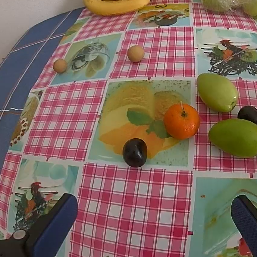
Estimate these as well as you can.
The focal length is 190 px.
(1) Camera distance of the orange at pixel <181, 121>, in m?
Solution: 0.177m
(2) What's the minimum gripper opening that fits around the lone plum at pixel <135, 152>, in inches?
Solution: 1.0in
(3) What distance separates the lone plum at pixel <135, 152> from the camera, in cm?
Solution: 17.8cm
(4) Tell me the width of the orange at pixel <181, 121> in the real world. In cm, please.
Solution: 3.6cm
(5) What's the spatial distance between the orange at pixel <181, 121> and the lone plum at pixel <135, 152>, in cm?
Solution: 5.4cm
